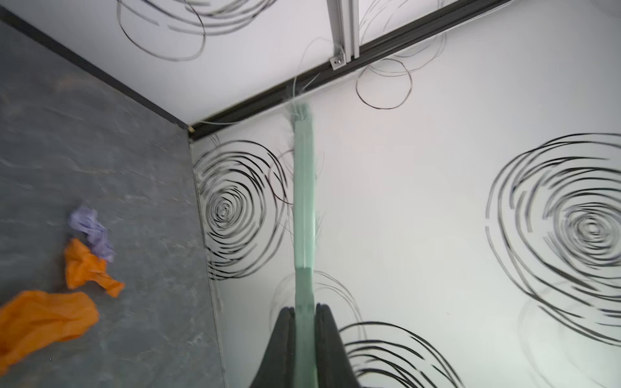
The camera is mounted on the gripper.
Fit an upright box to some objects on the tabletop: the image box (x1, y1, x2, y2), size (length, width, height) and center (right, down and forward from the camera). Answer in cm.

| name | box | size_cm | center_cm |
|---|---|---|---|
| orange cloth | [64, 238, 125, 297] | [7.8, 3.1, 2.2] | [-25.1, 8.7, 23.7] |

